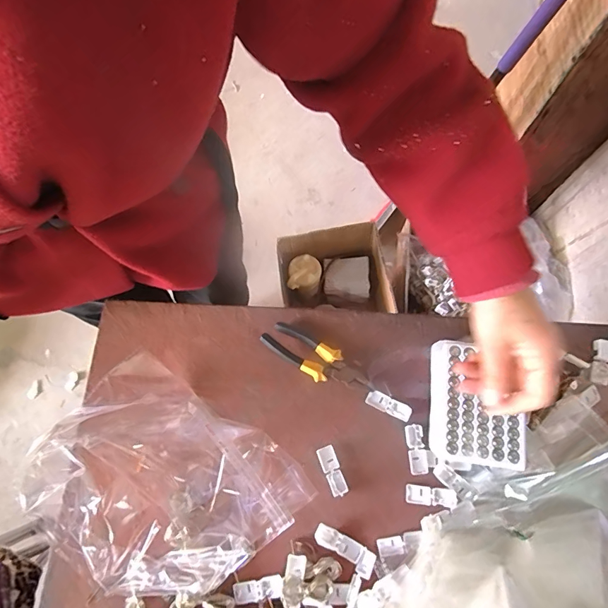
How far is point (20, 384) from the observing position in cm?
126.2

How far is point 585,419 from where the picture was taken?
1.549ft

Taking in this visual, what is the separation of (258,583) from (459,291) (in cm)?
38.8

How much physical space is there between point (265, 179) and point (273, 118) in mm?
271

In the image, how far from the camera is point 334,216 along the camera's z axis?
1.388 m

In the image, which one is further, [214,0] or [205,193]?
[205,193]

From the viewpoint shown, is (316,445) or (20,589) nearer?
(316,445)

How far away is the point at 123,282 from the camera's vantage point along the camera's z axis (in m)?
0.505

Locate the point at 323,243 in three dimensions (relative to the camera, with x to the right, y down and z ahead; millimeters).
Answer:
(53, -164, 1073)

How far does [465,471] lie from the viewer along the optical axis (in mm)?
468

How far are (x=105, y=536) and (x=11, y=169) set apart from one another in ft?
1.268

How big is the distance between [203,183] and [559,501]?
551 millimetres

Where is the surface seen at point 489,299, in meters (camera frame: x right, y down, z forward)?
(0.156, -0.004, 0.334)

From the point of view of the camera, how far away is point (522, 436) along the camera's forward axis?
1.412 ft

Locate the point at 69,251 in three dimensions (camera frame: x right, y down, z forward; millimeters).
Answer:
(-251, -56, 422)

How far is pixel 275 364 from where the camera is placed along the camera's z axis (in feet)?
1.717

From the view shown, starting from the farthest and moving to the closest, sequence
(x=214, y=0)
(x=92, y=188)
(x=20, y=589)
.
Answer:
1. (x=20, y=589)
2. (x=92, y=188)
3. (x=214, y=0)

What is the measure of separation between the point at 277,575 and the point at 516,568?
26.0 cm

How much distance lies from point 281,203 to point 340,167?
0.813 ft

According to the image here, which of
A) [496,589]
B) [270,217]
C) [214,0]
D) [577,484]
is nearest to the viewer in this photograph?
[214,0]

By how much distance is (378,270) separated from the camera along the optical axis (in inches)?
41.36

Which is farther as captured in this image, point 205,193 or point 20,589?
point 20,589

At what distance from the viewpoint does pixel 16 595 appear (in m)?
0.676
